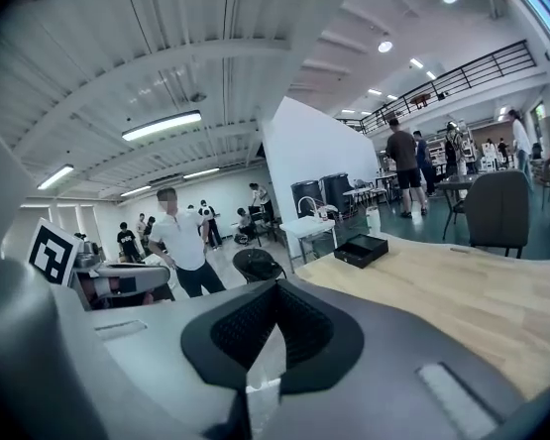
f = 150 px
Can you tell how far pixel (259, 232) is from the camera?
~4.68 metres

Range to pixel (185, 294)?
~2.31 metres

Compare pixel (410, 228) with pixel (322, 129): which one is closer to the camera?
pixel (410, 228)

Which of pixel (390, 144) or pixel (175, 147) is the shorter distance from the camera?
pixel (390, 144)

Estimate the true distance between pixel (390, 144) and pixel (162, 115).
~3.71 metres

In three-dimensional space, how far apart are pixel (185, 294) and pixel (322, 129)?
~4.84 metres

i need the depth for pixel (162, 115)
~1.67 metres

